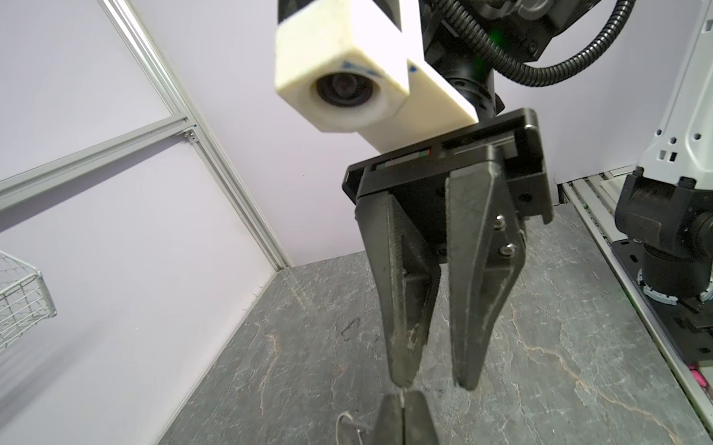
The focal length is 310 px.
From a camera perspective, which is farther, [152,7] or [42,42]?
[152,7]

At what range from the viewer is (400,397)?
0.306 ft

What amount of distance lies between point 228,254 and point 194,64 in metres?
0.386

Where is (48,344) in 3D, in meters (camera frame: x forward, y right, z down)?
(0.493, -0.424, 0.161)

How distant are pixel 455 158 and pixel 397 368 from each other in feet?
0.276

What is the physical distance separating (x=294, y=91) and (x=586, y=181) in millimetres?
707

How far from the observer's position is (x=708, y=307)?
0.291 meters

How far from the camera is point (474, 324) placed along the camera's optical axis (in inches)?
4.40

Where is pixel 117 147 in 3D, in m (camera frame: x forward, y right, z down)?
(0.603, -0.405, -0.120)

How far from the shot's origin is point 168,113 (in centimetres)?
72.8

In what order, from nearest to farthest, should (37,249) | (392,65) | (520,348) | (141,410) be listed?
(392,65)
(520,348)
(37,249)
(141,410)

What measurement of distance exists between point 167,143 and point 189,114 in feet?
0.251

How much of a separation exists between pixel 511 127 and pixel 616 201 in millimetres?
542

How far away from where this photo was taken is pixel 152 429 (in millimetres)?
552

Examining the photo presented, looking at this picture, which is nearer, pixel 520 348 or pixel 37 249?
pixel 520 348

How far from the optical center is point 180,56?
708mm

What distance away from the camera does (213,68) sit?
69.9 cm

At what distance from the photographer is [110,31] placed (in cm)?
66.3

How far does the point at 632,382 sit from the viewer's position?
28.1 cm

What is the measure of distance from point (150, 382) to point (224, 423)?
17.5 cm

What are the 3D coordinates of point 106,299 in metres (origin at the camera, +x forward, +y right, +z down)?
(0.561, -0.398, 0.119)

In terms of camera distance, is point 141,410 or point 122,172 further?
point 122,172

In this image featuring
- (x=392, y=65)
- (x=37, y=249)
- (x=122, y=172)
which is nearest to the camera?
(x=392, y=65)
